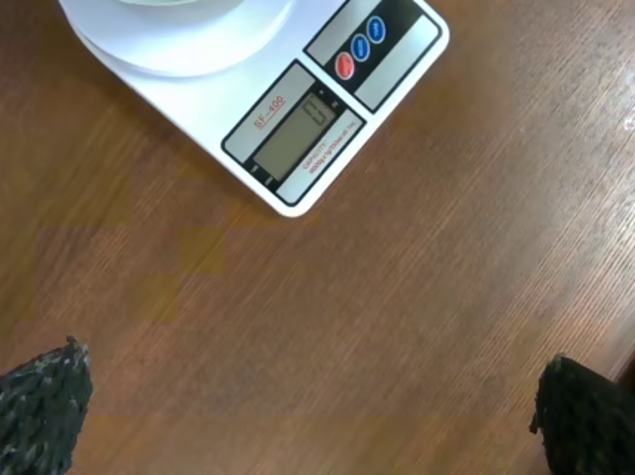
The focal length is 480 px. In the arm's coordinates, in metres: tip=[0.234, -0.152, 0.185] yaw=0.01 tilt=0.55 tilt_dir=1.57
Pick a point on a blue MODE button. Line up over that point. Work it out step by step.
Blue MODE button: at (375, 24)
Going straight down, the gripper lands at: (316, 295)
Gap right in the picture ~ 0.034 m
Gap up in the picture ~ 0.160 m
Picture right, in the arm's axes = (cos(yaw), sin(yaw)) = (cos(0.01), sin(0.01)) = (1.000, 0.010)
Picture up, in the arm's axes = (-sin(yaw), cos(yaw)) = (-0.010, 1.000)
Move = gap right * picture right + gap up * picture up = 0.034 * (1.000, 0.010) + 0.160 * (-0.010, 1.000) = (0.032, 0.160) m
New position = tip + move = (0.234, -0.152) + (0.032, 0.160) = (0.266, 0.008) m
Distance to move = sqrt(0.032**2 + 0.160**2) = 0.163 m
Lined up before moving (within 0.02 m)? 0.163 >= 0.02, so no
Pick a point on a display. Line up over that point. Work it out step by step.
Display: at (310, 120)
Going straight down, the gripper lands at: (316, 295)
Gap right in the picture ~ -0.005 m
Gap up in the picture ~ 0.102 m
Picture right, in the arm's axes = (cos(yaw), sin(yaw)) = (cos(0.01), sin(0.01)) = (1.000, 0.010)
Picture up, in the arm's axes = (-sin(yaw), cos(yaw)) = (-0.010, 1.000)
Move = gap right * picture right + gap up * picture up = -0.005 * (1.000, 0.010) + 0.102 * (-0.010, 1.000) = (-0.006, 0.102) m
New position = tip + move = (0.234, -0.152) + (-0.006, 0.102) = (0.228, -0.050) m
Distance to move = sqrt((-0.006)**2 + 0.102**2) = 0.102 m
Lined up before moving (within 0.02 m)? 0.102 >= 0.02, so no
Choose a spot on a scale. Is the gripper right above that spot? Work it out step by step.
Scale: at (277, 77)
Going straight down, the gripper lands at: (316, 295)
Gap right in the picture ~ -0.024 m
Gap up in the picture ~ 0.125 m
Picture right, in the arm's axes = (cos(yaw), sin(yaw)) = (cos(0.01), sin(0.01)) = (1.000, 0.010)
Picture up, in the arm's axes = (-sin(yaw), cos(yaw)) = (-0.010, 1.000)
Move = gap right * picture right + gap up * picture up = -0.024 * (1.000, 0.010) + 0.125 * (-0.010, 1.000) = (-0.025, 0.125) m
New position = tip + move = (0.234, -0.152) + (-0.025, 0.125) = (0.209, -0.027) m
Distance to move = sqrt((-0.025)**2 + 0.125**2) = 0.127 m
Lined up (within 0.02 m)? 0.127 >= 0.02, so no
